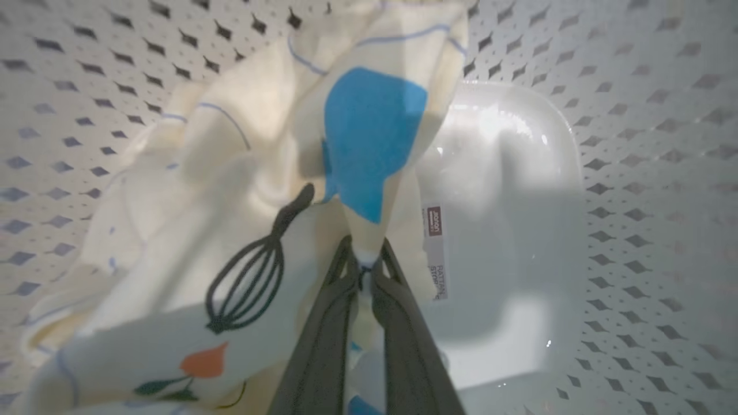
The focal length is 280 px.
Looking at pixel (211, 65) and pixel (629, 261), the camera sits closer to pixel (211, 65).
The distance from the camera to pixel (583, 254) is eight inches.
From the lens, pixel (563, 209) is about seven inches away.
The distance from the camera to pixel (502, 339) comes out to eight inches.
